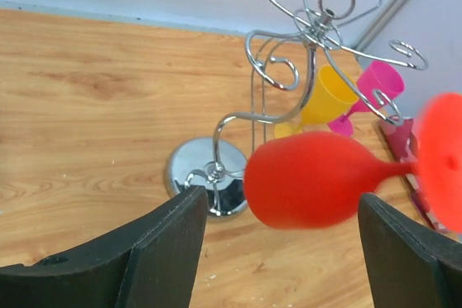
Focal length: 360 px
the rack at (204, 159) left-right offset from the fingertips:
Left 0.127 metres
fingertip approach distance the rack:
0.274 metres
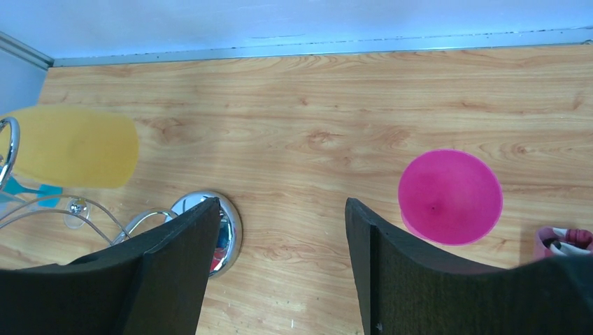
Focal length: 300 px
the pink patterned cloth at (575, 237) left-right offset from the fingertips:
Right 0.317 metres
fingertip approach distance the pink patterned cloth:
0.072 metres
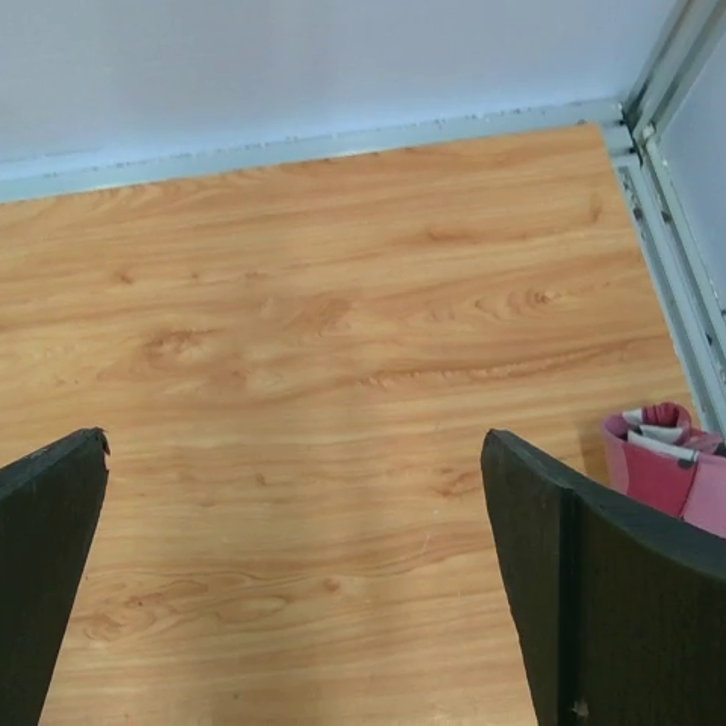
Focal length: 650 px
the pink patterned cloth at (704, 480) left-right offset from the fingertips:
Right 0.207 metres
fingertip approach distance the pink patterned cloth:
0.089 metres
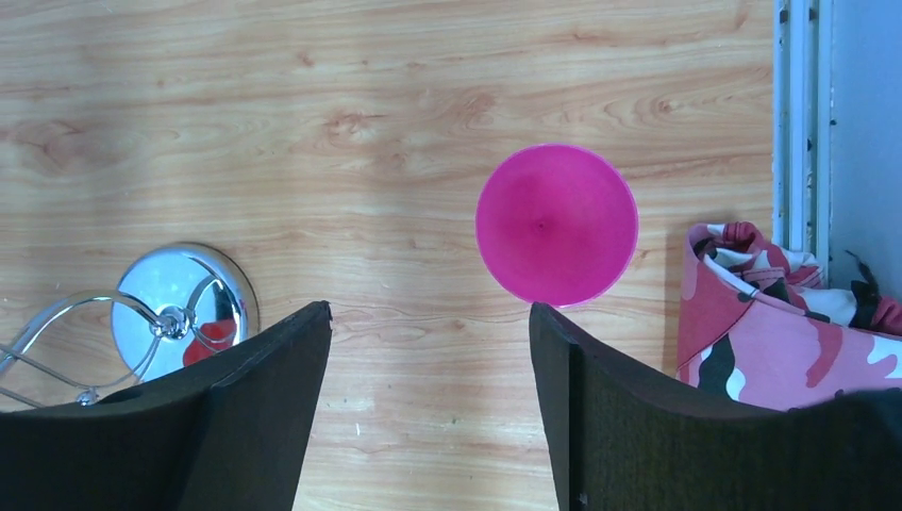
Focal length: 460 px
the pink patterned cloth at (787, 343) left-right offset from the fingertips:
Right 0.223 metres
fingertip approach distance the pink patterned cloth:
0.062 metres
